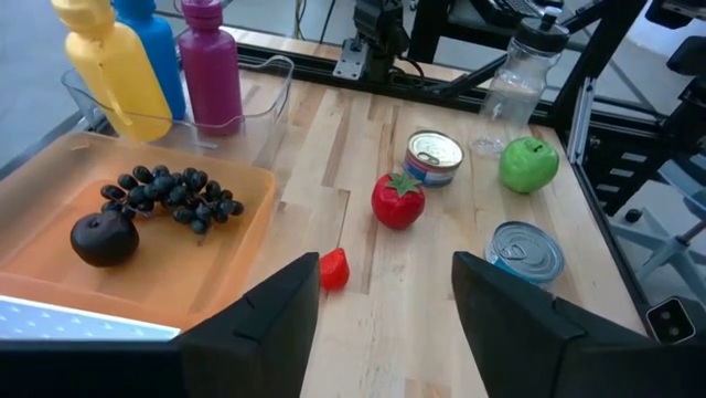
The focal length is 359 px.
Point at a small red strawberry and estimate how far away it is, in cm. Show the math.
Location: (333, 269)
Endpoints: (334, 249), (334, 290)
Apparent size = 290 − 249 = 41 px
True size ≈ 4.4 cm
Distance from the camera = focal length × true size ÷ apparent size = 359 × 4.4 ÷ 41 = 38.5 cm
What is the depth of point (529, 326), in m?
0.068
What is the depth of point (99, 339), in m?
0.214
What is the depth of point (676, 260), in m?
1.473
